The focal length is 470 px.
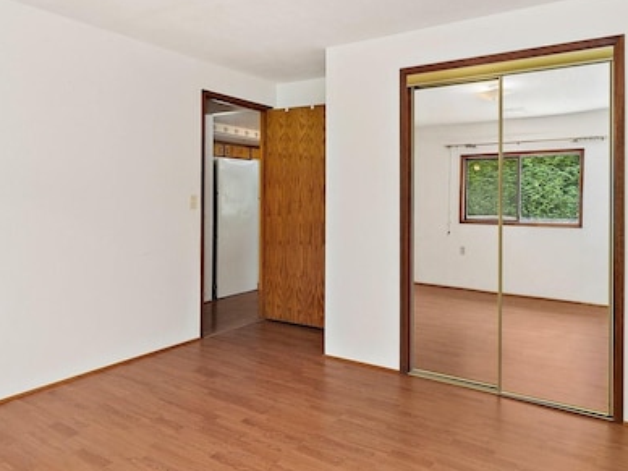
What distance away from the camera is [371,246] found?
12.2ft

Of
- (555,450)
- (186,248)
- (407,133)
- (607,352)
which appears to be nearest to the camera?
(555,450)

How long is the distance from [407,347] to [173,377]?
67.5 inches

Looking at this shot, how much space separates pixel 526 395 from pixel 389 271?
4.06 feet

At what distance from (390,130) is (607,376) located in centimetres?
219

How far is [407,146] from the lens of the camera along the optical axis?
349 cm

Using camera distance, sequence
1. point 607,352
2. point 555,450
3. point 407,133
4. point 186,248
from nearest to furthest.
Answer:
point 555,450 → point 607,352 → point 407,133 → point 186,248

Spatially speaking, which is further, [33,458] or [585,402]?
[585,402]

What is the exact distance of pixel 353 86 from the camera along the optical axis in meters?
3.73

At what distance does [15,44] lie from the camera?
3034mm

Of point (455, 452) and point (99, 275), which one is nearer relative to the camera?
point (455, 452)

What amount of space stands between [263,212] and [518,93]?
9.40ft

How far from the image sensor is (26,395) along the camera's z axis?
10.5 feet

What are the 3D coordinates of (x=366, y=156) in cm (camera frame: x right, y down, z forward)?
(42, -63, 370)

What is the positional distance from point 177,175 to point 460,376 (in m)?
2.80

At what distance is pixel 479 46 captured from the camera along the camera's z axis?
3117 mm

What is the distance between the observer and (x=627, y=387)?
8.89 feet

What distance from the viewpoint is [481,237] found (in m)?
3.35

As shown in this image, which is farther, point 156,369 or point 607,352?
point 156,369

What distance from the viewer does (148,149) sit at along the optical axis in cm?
390

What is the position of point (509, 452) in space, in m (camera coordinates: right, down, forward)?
(1.00, 1.10, 2.46)

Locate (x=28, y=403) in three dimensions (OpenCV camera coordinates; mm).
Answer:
(-1773, 1038, 3107)

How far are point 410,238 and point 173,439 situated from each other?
2.02 meters
